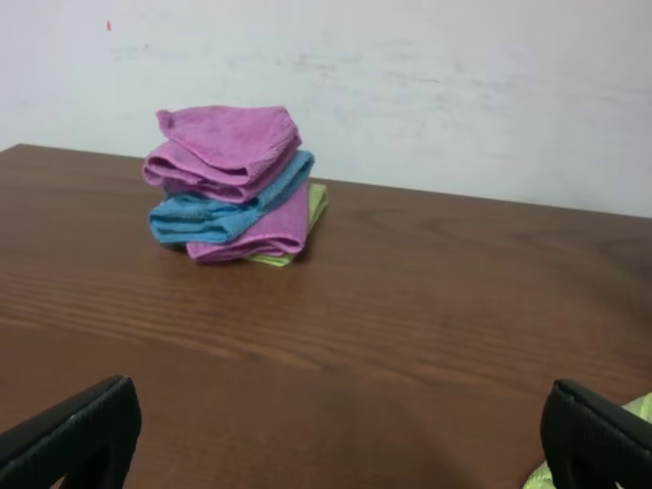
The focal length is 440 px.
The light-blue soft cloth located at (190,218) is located 0.343 m from the end effector's fingertips.
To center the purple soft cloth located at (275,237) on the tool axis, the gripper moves 0.057 m to the left and 0.101 m down.
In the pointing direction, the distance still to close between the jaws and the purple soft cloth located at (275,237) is 0.299 m.
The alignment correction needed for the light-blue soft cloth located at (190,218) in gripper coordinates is 0.134 m to the left and 0.084 m down.
